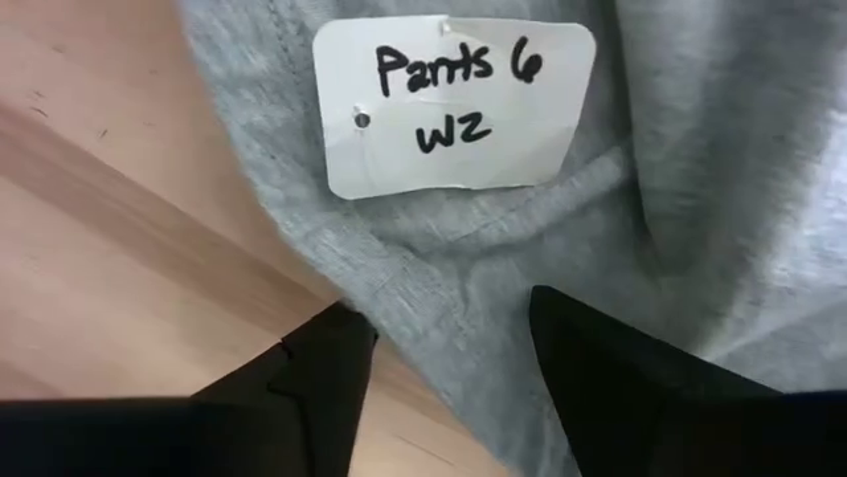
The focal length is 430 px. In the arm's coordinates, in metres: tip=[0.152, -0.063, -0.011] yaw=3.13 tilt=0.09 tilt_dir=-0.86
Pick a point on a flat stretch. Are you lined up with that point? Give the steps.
Flat stretch: pixel (455, 277)
Going straight down, the gripper lands at: (463, 308)
Offset right in the image ≈ -0.001 m
Offset up in the image ≈ 0.007 m
Image right, in the arm's axes = (cos(yaw), sin(yaw)) = (cos(3.13), sin(3.13)) = (-1.000, 0.012)
Image up, in the arm's axes = (-sin(yaw), cos(yaw)) = (-0.012, -1.000)
Move = offset right · image right + offset up · image up = -0.001 · (-1.000, 0.012) + 0.007 · (-0.012, -1.000) = (0.001, -0.007) m
New position = tip + move = (0.152, -0.063) + (0.001, -0.007) = (0.153, -0.070) m
Length of the move = √(0.001² + (-0.007)²) = 0.007 m
Lined up (within 0.02 m)? 0.007 < 0.02, so yes
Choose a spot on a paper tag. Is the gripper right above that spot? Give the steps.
Paper tag: pixel (451, 98)
Going straight down, the gripper lands at: (463, 308)
Offset right in the image ≈ -0.004 m
Offset up in the image ≈ 0.051 m
Image right, in the arm's axes = (cos(yaw), sin(yaw)) = (cos(3.13), sin(3.13)) = (-1.000, 0.012)
Image up, in the arm's axes = (-sin(yaw), cos(yaw)) = (-0.012, -1.000)
Move = offset right · image right + offset up · image up = -0.004 · (-1.000, 0.012) + 0.051 · (-0.012, -1.000) = (0.003, -0.051) m
New position = tip + move = (0.152, -0.063) + (0.003, -0.051) = (0.155, -0.114) m
Length of the move = √(0.003² + (-0.051)²) = 0.051 m
Lined up (within 0.02 m)? 0.051 ≥ 0.02, so no
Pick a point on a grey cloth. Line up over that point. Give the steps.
Grey cloth: pixel (531, 239)
Going straight down, the gripper lands at: (463, 308)
Offset right in the image ≈ 0.017 m
Offset up in the image ≈ 0.017 m
Image right, in the arm's axes = (cos(yaw), sin(yaw)) = (cos(3.13), sin(3.13)) = (-1.000, 0.012)
Image up, in the arm's axes = (-sin(yaw), cos(yaw)) = (-0.012, -1.000)
Move = offset right · image right + offset up · image up = 0.017 · (-1.000, 0.012) + 0.017 · (-0.012, -1.000) = (-0.017, -0.017) m
New position = tip + move = (0.152, -0.063) + (-0.017, -0.017) = (0.135, -0.080) m
Length of the move = √((-0.017)² + (-0.017)²) = 0.024 m
Already lined up (within 0.02 m)? 0.024 ≥ 0.02, so no
